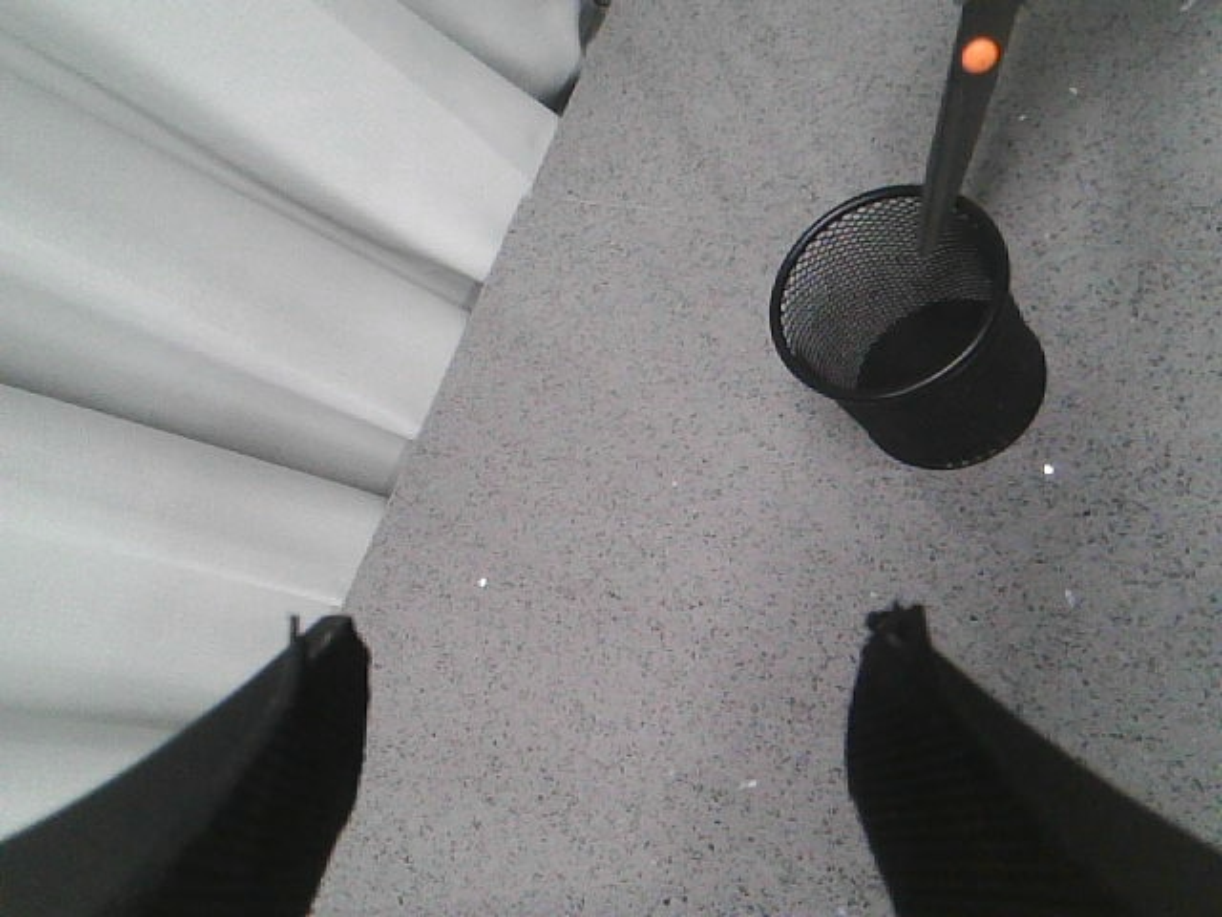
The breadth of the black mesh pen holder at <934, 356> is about 7.8 cm.
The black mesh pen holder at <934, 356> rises 9.6 cm from the table.
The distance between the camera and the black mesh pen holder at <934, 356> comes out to 43.2 cm.
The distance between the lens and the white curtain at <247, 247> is 49.5 cm.
